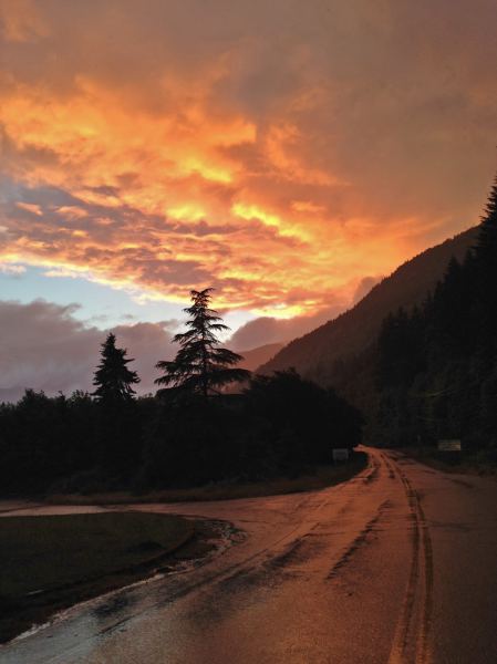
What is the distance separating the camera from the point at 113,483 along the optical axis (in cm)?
5106

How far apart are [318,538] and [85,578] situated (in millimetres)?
6589

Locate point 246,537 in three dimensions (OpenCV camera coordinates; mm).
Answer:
(-65, 5992, 17000)

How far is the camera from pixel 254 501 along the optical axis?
98.1 ft

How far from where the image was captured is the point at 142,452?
46.5 m

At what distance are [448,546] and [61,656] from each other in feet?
29.2

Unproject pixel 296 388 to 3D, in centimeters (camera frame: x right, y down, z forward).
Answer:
(489, 586, 5988)

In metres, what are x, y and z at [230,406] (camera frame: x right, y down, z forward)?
(-1.42, 5.99, 46.72)

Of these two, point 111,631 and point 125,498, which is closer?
point 111,631

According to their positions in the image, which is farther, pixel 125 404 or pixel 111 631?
pixel 125 404

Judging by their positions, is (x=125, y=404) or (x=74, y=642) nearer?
(x=74, y=642)

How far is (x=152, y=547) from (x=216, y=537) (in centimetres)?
361

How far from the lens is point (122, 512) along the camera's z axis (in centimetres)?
2591

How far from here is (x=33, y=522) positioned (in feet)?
72.0

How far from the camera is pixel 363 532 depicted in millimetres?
15750

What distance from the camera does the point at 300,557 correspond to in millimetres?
12766

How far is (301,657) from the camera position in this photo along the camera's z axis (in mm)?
6359

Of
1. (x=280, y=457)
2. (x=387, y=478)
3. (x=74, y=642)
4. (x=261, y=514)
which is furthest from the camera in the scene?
(x=280, y=457)

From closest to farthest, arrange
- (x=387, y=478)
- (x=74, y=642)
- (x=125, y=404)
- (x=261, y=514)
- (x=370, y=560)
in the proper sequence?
1. (x=74, y=642)
2. (x=370, y=560)
3. (x=261, y=514)
4. (x=387, y=478)
5. (x=125, y=404)

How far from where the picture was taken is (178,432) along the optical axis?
43781mm

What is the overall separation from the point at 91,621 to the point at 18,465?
5725 centimetres

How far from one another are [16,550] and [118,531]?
3904 mm

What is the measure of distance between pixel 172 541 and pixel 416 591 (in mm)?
8273
